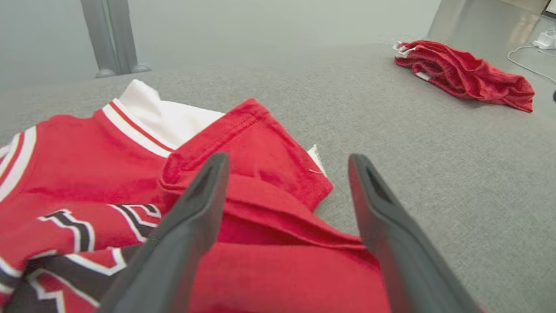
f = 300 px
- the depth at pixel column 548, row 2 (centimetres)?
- 293.7 centimetres
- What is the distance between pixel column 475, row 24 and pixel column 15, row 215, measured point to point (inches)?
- 121.0 inches
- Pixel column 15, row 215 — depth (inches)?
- 6.6 inches
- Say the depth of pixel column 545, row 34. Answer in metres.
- 2.319 metres
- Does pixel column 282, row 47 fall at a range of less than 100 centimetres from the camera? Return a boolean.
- true
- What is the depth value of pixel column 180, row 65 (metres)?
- 0.681 metres
